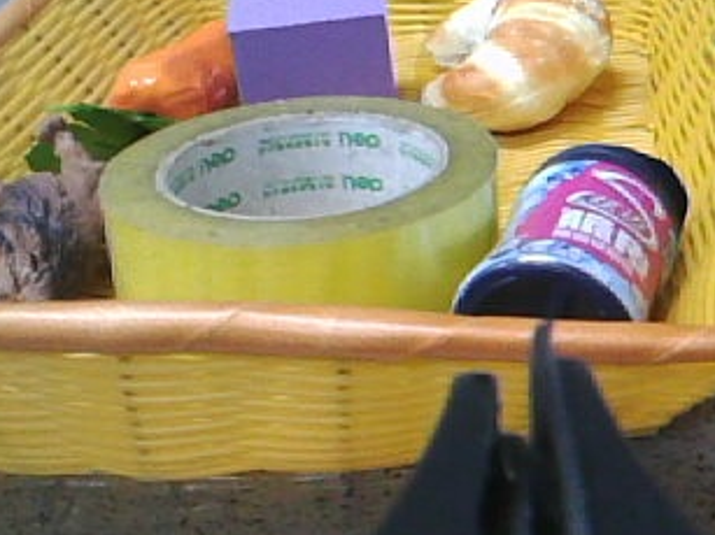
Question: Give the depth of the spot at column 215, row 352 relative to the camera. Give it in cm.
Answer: 24.0 centimeters

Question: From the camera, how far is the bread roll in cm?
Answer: 44.5 centimeters

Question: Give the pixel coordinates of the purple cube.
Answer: column 313, row 29

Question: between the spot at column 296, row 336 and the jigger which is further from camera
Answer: no jigger in this image

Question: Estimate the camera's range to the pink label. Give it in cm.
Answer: 28.0 centimeters

